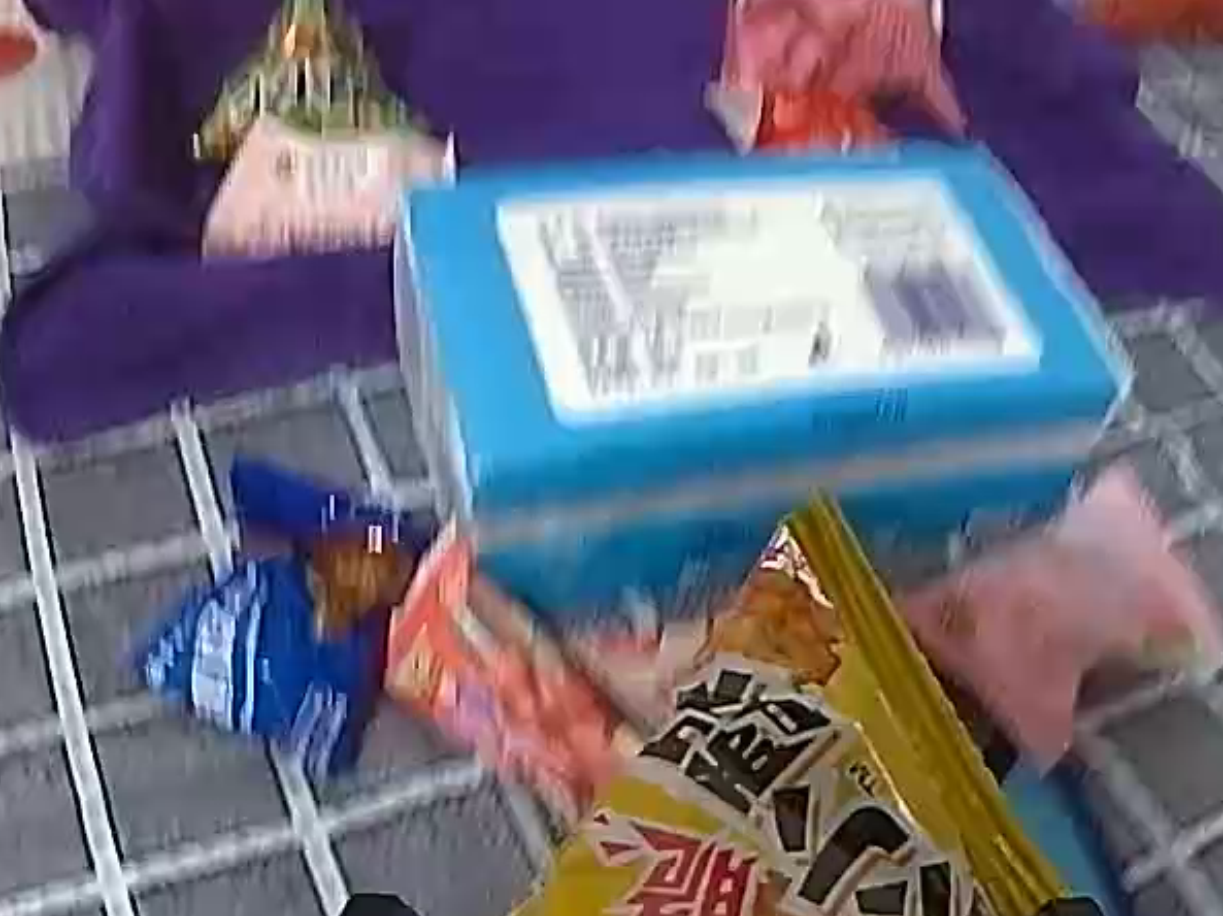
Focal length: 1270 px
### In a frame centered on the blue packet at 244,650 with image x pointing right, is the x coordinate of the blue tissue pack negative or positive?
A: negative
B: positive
B

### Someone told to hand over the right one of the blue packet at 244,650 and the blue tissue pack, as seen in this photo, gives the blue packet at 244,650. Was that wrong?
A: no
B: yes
B

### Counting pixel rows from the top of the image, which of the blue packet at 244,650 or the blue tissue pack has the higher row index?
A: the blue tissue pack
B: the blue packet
B

